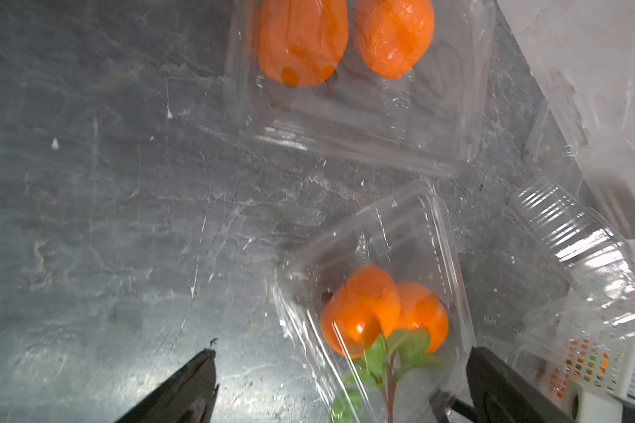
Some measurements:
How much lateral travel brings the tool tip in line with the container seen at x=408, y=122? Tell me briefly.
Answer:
Just about 6.1 cm to the right.
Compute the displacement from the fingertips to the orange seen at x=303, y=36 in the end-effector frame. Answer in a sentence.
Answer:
Head 2.2 cm to the left, 10.8 cm up and 10.5 cm forward.
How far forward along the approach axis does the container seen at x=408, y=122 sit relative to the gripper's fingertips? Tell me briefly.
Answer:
About 19.6 cm along the axis.
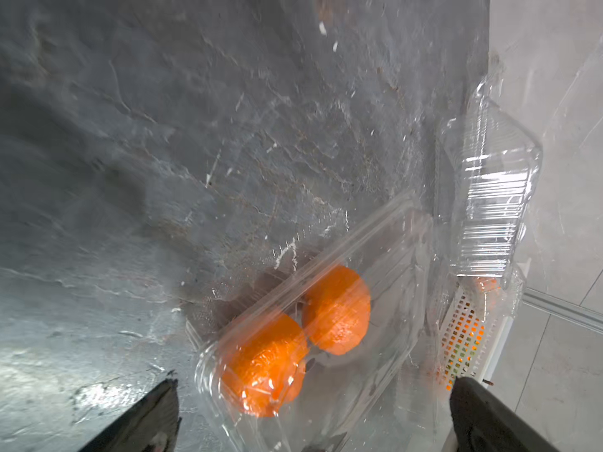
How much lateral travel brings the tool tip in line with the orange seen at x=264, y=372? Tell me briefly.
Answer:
Just about 3.1 cm to the left.
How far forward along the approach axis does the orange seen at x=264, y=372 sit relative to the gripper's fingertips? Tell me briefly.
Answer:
About 5.1 cm along the axis.
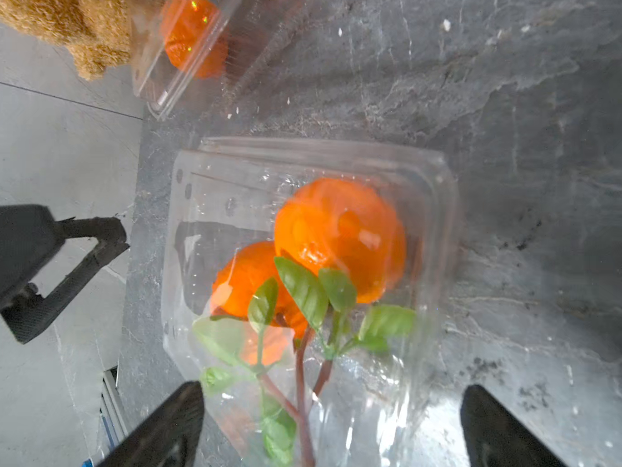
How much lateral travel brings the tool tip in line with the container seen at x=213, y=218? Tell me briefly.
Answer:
Just about 11.9 cm to the left.
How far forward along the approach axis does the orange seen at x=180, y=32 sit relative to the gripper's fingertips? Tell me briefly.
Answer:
About 19.6 cm along the axis.
